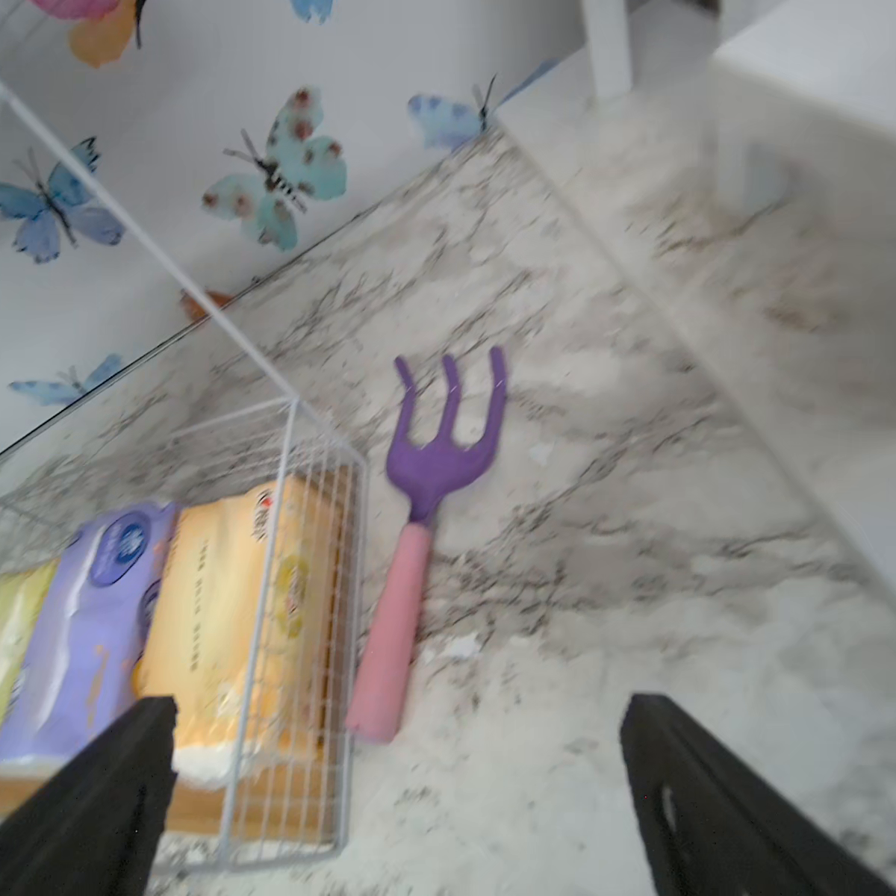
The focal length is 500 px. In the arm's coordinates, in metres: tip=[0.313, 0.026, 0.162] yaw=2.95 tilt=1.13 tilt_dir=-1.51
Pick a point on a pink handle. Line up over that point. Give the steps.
Pink handle: at (376, 707)
Going straight down, the gripper lands at: (560, 780)
Gap right in the image: about -0.076 m
Gap up in the image: about 0.027 m
Image right, in the arm's axes = (cos(yaw), sin(yaw)) = (cos(2.95), sin(2.95)) = (-0.982, 0.190)
Image up, in the arm's axes = (-sin(yaw), cos(yaw)) = (-0.190, -0.982)
Move = gap right * image right + gap up * image up = -0.076 * (-0.982, 0.190) + 0.027 * (-0.190, -0.982) = (0.070, -0.041) m
Target = tip + move = (0.313, 0.026) + (0.070, -0.041) = (0.383, -0.015) m
Distance to move = sqrt(0.070^2 + (-0.041)^2) = 0.081 m
Lined up before the move (within 0.02 m)? 0.081 >= 0.02, so no
